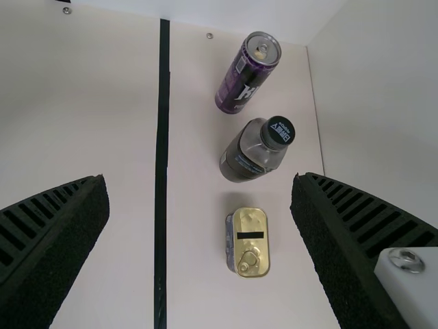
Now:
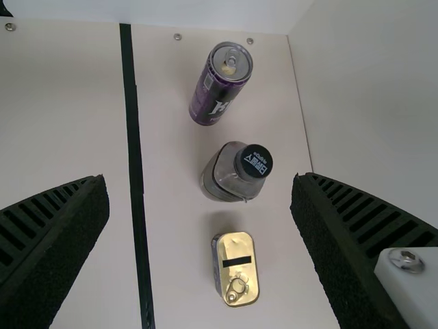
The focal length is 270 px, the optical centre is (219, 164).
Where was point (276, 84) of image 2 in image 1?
[294, 87]
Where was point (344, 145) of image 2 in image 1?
[356, 140]
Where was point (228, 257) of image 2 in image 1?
[242, 230]
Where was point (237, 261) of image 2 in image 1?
[250, 235]
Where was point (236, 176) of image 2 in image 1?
[261, 145]
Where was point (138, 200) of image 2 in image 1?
[162, 172]
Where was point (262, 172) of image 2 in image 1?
[285, 140]
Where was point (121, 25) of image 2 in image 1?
[161, 20]
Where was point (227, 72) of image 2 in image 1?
[259, 57]
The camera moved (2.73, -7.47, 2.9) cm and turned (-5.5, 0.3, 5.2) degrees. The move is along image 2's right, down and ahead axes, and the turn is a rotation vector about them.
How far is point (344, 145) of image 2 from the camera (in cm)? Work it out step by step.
Same point in image 1: (356, 140)
Lens distortion: small
Corrected for the turn = (356, 140) rotated by (5.5, -0.3, -5.2) degrees = (352, 101)
Parallax in y = 101 − 145 = -44 px
Pixels from centre = 101 − 164 = -63 px
Depth = (focal length × move down − pixels from centre × move ahead) ÷ parallax = (270 × (-7.47) − (-63) × 2.9) ÷ (-44) = (-2016.9 − (-182.7)) ÷ (-44) = -1834.2 ÷ (-44) = 41.7 cm
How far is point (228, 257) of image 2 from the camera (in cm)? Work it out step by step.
Same point in image 1: (242, 230)
Lens distortion: small
Corrected for the turn = (242, 230) rotated by (5.5, -0.3, -5.2) degrees = (245, 201)
Parallax in y = 201 − 257 = -56 px
Pixels from centre = 201 − 164 = 37 px
Depth = (focal length × move down − pixels from centre × move ahead) ÷ parallax = (270 × (-7.47) − 37 × 2.9) ÷ (-56) = (-2016.9 − 107.3) ÷ (-56) = -2124.2 ÷ (-56) = 37.9 cm
